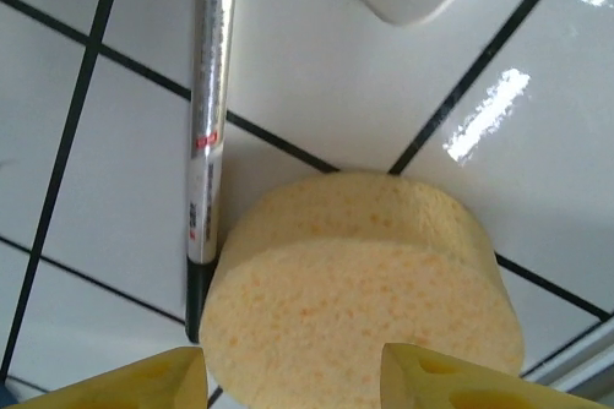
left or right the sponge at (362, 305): right
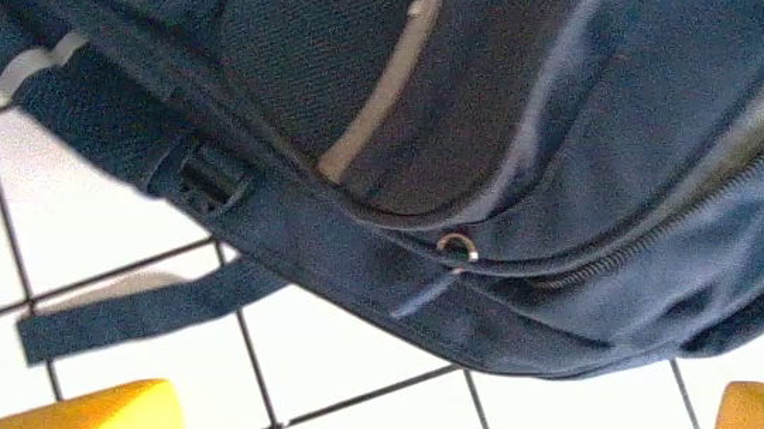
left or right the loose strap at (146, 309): left
